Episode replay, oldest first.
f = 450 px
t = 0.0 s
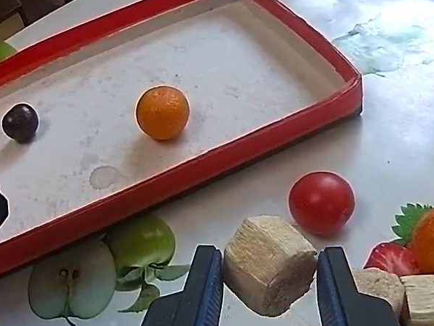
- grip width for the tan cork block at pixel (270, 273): 2.7 cm.
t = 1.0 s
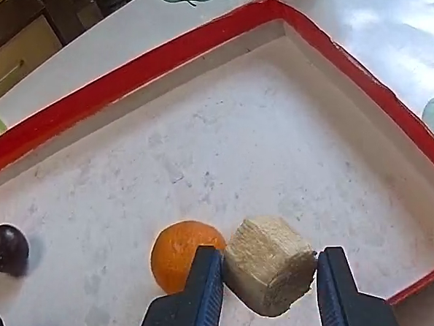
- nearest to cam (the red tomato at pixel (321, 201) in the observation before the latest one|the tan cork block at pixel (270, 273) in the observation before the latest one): The tan cork block.
